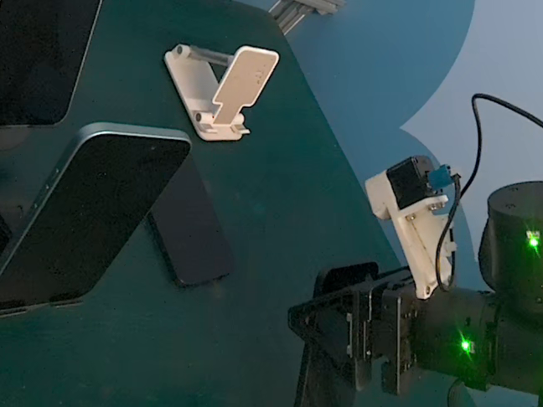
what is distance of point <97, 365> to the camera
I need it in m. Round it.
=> 0.43
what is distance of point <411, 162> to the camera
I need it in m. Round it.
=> 0.38
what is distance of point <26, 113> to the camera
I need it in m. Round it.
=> 0.42
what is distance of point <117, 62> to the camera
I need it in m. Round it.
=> 0.58
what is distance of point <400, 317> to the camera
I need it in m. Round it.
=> 0.37
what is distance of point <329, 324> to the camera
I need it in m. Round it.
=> 0.40
